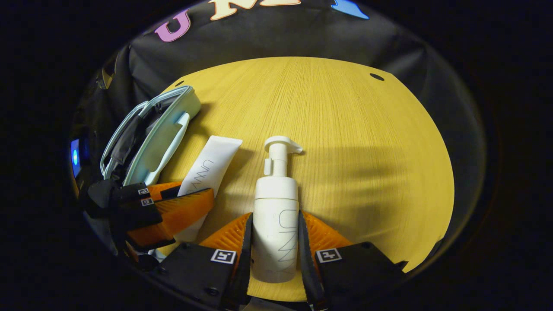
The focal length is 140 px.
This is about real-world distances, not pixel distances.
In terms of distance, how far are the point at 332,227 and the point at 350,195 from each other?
0.165ft

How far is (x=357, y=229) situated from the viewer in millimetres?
126

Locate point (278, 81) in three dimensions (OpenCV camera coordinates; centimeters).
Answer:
(0.6, -23.5, 31.4)

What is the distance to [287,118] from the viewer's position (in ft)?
0.76

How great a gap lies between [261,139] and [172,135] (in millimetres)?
180

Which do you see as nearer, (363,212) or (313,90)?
(363,212)

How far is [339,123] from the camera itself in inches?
8.20

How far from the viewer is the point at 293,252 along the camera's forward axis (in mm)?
101

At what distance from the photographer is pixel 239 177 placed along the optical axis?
18.6 centimetres

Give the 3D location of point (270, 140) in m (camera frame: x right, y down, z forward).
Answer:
(-0.007, -0.026, 0.160)

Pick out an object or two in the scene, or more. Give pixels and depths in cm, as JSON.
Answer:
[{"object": "white pump bottle", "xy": [276, 211], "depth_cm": 11.6}]

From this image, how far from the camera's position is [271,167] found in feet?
0.47

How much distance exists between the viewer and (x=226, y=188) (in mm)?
179

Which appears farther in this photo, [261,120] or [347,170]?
[261,120]

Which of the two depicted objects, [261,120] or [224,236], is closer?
[224,236]

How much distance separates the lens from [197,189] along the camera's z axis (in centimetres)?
14.4

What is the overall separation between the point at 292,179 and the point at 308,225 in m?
0.05

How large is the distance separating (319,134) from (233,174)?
14.4cm
